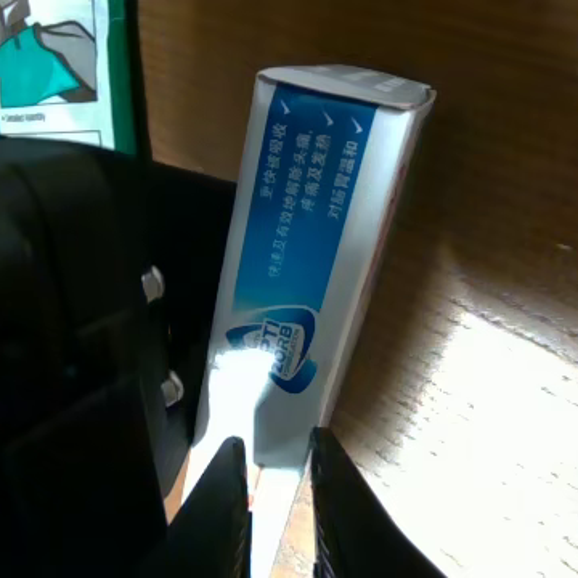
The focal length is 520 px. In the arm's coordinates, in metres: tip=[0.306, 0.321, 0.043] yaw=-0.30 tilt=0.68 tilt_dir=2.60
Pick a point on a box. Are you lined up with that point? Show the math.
Box: at (337, 114)
Where the gripper would land if lowered straight down: (391, 377)
Error right in the picture ≈ 0.009 m, ignoring height (the point only appears left of the landing spot because of the viewpoint)
Error up in the picture ≈ 0.063 m
Picture right, in the arm's axes = (cos(yaw), sin(yaw)) = (cos(-0.30), sin(-0.30)) = (0.955, -0.296)
Picture up, in the arm's axes = (-sin(yaw), cos(yaw)) = (0.296, 0.955)
Move = error right × picture right + error up × picture up = 0.009 × (0.955, -0.296) + 0.063 × (0.296, 0.955) = (0.027, 0.058) m
New position = tip + move = (0.306, 0.321) + (0.027, 0.058) = (0.333, 0.379) m
Distance to move = √(0.027² + 0.058²) = 0.064 m
Lined up (within 0.02 m)? 0.064 ≥ 0.02, so no
